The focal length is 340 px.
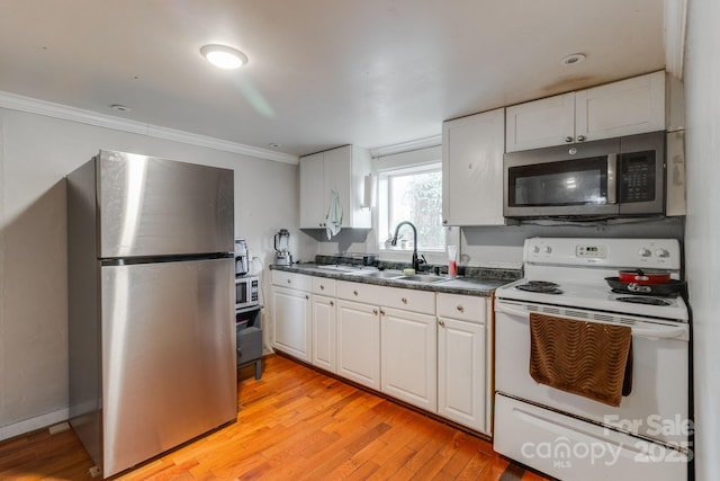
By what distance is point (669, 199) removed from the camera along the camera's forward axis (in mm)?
1753

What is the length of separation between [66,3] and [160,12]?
332mm

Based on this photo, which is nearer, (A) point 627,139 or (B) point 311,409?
(A) point 627,139

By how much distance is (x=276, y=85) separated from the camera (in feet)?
6.58

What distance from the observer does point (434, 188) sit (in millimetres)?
3168

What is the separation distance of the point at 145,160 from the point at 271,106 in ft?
2.88

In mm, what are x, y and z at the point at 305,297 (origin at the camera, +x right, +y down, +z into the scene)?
(-509, 536, 3170)

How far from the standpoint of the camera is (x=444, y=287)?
7.25 ft

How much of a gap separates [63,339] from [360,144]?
281 cm

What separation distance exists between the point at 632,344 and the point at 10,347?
3.56 m

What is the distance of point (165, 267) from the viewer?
6.41 ft

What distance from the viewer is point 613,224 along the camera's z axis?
215cm

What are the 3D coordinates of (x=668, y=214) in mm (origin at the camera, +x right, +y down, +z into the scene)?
(1593, -133, 1751)

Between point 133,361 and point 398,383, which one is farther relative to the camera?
point 398,383

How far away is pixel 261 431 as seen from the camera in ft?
7.29

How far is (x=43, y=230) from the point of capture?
2.29 meters

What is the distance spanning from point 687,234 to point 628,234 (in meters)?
0.53

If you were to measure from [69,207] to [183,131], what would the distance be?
3.40 ft

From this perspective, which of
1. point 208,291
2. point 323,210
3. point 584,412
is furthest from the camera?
point 323,210

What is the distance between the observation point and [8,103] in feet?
6.99

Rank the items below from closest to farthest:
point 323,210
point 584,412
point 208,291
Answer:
point 584,412
point 208,291
point 323,210

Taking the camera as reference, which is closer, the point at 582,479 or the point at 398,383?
the point at 582,479

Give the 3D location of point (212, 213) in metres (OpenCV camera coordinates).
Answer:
(-0.94, -0.17, 2.16)
